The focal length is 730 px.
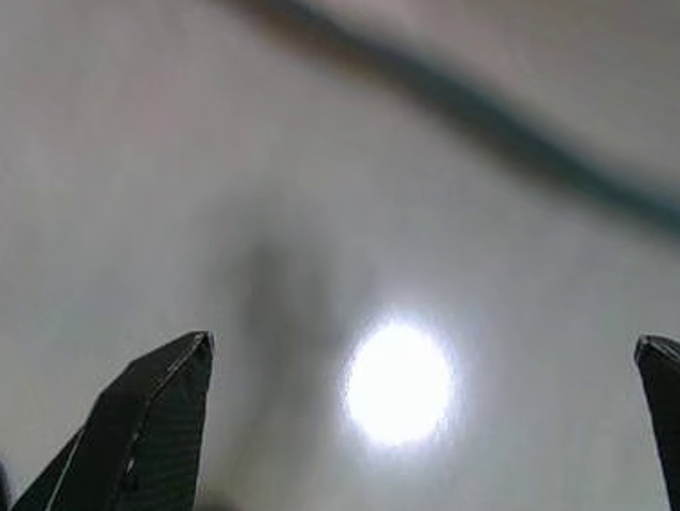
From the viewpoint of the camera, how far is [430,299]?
0.695m

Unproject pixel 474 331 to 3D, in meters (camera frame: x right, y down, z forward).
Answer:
(0.128, 0.073, 0.689)

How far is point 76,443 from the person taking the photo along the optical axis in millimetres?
82

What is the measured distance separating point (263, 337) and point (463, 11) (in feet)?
1.219

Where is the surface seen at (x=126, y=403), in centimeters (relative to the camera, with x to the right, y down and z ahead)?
(-2.5, 1.8, 8.7)

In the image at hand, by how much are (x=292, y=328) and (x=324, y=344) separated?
0.034 m

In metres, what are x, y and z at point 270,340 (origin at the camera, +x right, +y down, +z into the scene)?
(-0.064, 0.080, 0.686)

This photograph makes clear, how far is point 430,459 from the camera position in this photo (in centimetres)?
66.6

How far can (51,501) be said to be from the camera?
0.247 ft

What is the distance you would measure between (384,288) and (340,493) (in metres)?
0.193

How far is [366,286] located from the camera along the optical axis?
2.286ft

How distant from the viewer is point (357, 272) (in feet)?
2.296

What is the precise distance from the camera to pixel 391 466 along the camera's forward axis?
0.664m

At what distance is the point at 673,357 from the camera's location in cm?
10.0

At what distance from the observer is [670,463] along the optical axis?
99 millimetres

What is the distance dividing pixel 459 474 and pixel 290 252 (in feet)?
0.855
